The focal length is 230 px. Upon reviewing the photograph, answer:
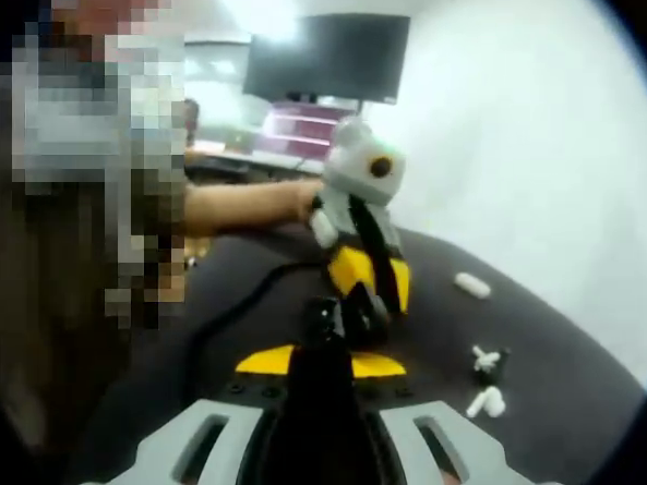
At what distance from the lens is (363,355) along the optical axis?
0.324 feet

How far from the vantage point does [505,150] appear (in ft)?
1.708

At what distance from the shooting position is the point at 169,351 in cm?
9.3

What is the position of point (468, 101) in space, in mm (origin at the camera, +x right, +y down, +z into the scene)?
(595, -578, 673)

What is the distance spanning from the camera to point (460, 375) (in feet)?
0.403

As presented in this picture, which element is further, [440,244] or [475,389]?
[440,244]

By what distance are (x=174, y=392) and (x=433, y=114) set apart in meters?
1.255

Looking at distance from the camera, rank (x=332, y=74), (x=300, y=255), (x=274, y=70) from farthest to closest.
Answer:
(x=274, y=70), (x=332, y=74), (x=300, y=255)

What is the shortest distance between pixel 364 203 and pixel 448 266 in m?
0.290

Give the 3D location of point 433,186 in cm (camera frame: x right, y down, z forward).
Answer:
(48.7, -24.7, 91.6)

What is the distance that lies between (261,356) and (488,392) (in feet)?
0.448

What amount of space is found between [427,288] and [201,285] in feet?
0.850

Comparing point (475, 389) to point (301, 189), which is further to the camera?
point (301, 189)

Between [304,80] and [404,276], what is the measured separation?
84.2cm

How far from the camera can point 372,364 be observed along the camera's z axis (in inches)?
3.51

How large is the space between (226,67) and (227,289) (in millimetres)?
2705

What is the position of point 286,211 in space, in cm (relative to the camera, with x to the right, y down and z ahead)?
(-5.1, -4.2, 31.2)

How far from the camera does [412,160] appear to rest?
1.097 metres

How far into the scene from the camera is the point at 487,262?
0.588m

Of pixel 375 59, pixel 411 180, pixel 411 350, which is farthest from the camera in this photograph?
pixel 411 180

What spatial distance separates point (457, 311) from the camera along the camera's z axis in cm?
22.7

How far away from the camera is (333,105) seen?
2.408 ft
